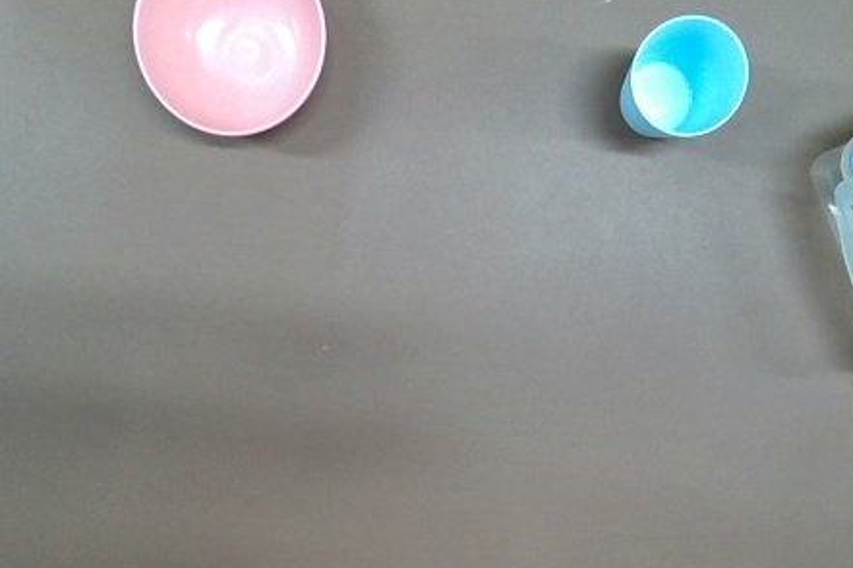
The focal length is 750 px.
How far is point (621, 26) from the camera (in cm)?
55.1
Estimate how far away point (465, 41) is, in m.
0.56
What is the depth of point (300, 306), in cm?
59.7
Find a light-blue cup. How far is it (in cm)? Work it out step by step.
Location: (689, 74)
Edge pixels: (683, 16), (683, 136)
Size in pixels = 136 - 16 = 120 px
Physical size: about 8.0 cm
Depth = focal length * physical size / size in pixels = 750 * 8.0 / 120 = 50.0 cm
